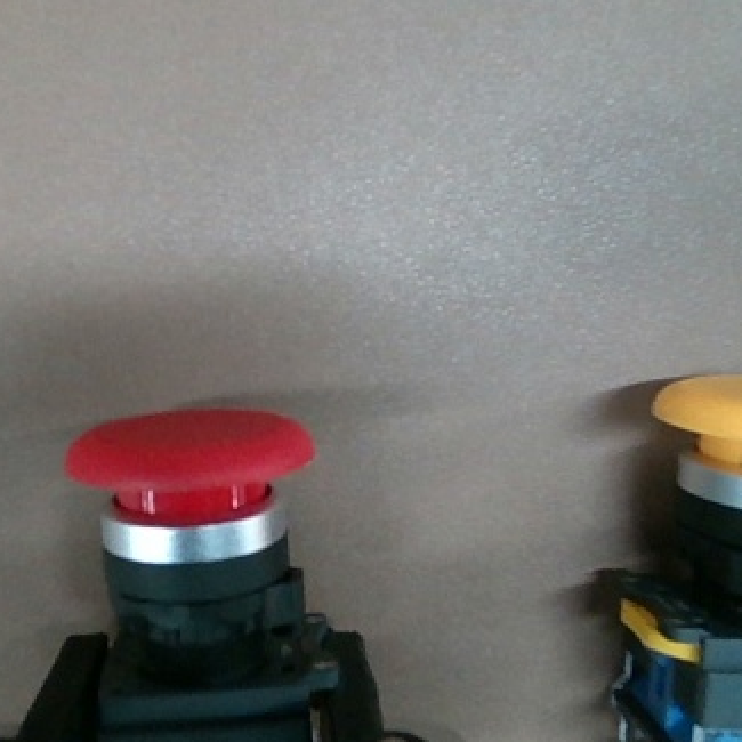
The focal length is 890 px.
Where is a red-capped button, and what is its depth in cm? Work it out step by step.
Position in the image: (186, 469)
Edge pixels: (67, 466), (300, 466)
Apparent size = 300 - 67 = 233 px
Real size ≈ 3.6 cm
Distance = focal length × real size / apparent size = 890 × 3.6 / 233 = 13.8 cm
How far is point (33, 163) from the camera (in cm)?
15.7
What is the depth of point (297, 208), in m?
0.158
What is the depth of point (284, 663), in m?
0.136
